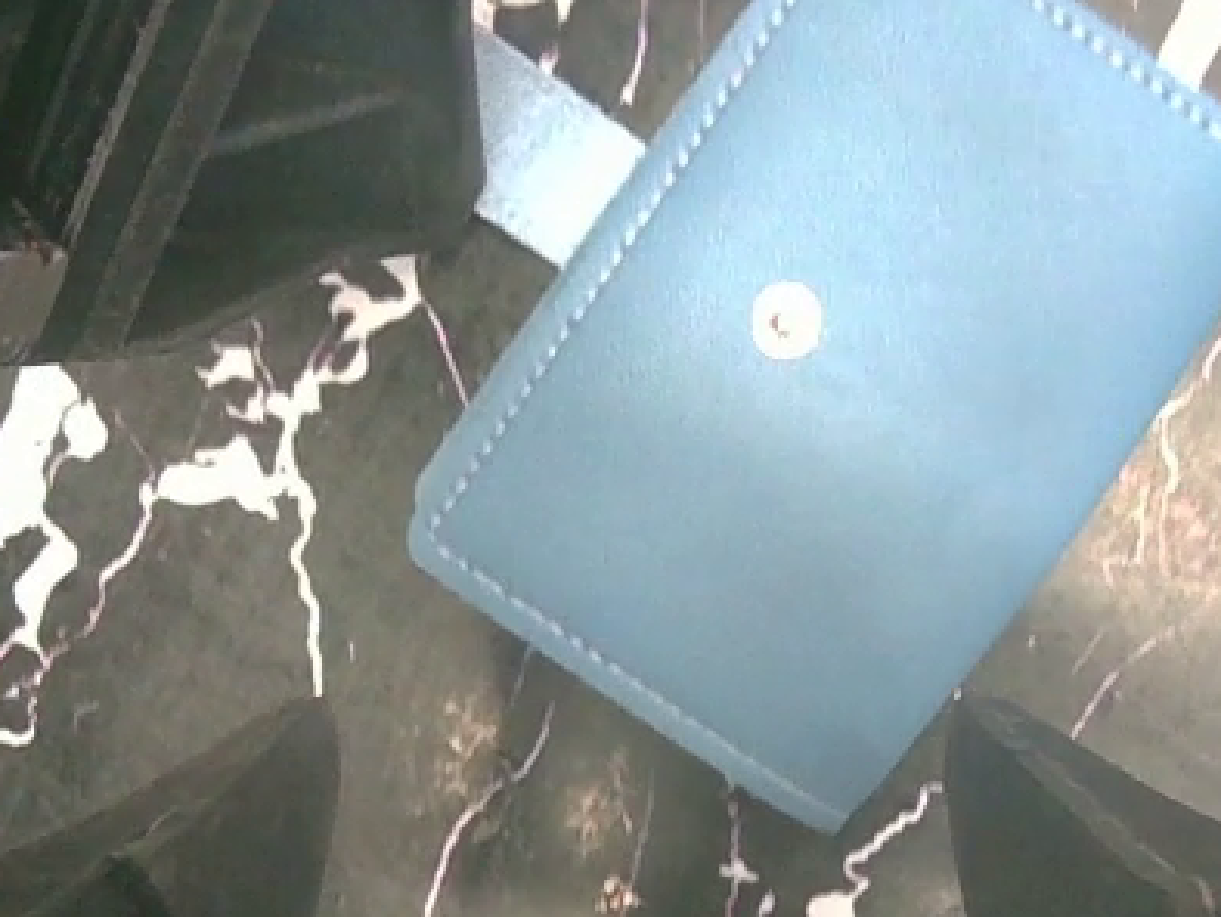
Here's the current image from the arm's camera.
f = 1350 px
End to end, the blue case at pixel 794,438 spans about 0.10m.
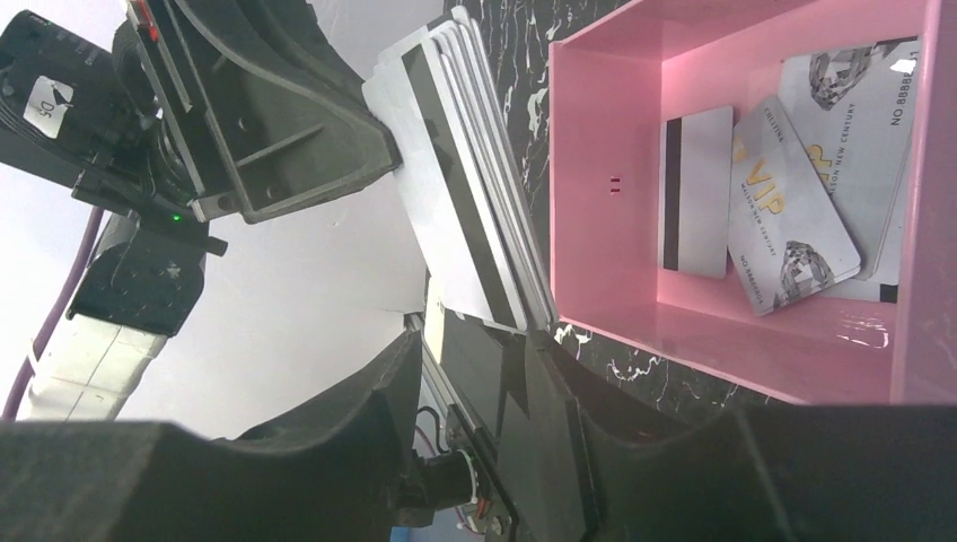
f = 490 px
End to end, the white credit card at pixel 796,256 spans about 0.08m.
